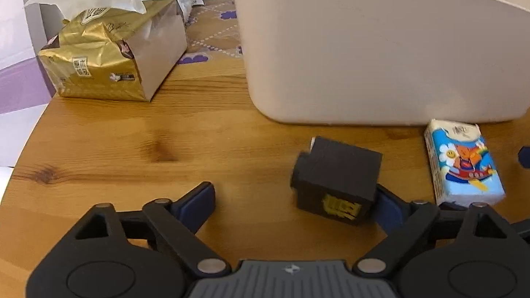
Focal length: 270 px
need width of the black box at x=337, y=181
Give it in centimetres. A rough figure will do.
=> 4 centimeters or so.
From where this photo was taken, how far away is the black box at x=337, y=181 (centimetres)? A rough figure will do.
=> 13 centimeters or so.
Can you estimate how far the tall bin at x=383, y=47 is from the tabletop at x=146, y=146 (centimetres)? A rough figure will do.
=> It comes to 18 centimeters.
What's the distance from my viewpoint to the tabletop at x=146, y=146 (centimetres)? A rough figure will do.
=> It's 18 centimeters away.
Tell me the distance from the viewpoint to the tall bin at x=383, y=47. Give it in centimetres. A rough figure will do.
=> I'd say 14 centimeters.
